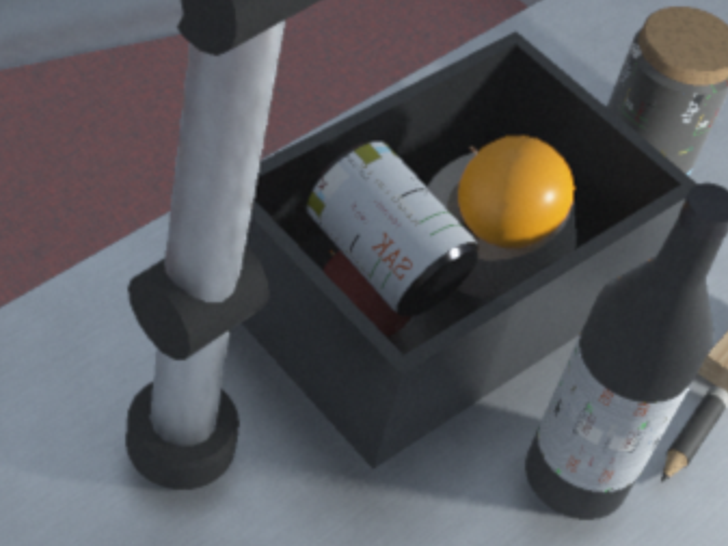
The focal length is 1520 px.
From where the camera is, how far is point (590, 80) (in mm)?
1389

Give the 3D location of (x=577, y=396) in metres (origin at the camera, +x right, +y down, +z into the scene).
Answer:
(0.139, 0.080, 1.015)

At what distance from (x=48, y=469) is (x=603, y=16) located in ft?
2.31

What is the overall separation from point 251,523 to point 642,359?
0.29m

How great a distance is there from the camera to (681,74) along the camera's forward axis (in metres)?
1.21

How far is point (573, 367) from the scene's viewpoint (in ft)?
3.33

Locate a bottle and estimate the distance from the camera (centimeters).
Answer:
[631,367], 96.3 centimeters

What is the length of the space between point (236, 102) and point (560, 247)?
45.3 cm

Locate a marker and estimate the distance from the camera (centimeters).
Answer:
[694,430], 114.3 centimeters

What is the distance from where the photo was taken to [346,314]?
1030mm

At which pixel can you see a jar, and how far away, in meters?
(677, 80), 1.221 meters

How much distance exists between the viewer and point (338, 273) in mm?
1118

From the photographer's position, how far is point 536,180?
1.10 metres

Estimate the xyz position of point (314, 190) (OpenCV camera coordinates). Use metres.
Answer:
(-0.035, -0.058, 1.076)

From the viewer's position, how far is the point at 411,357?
1.02 meters

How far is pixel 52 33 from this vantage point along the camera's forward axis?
0.77 m
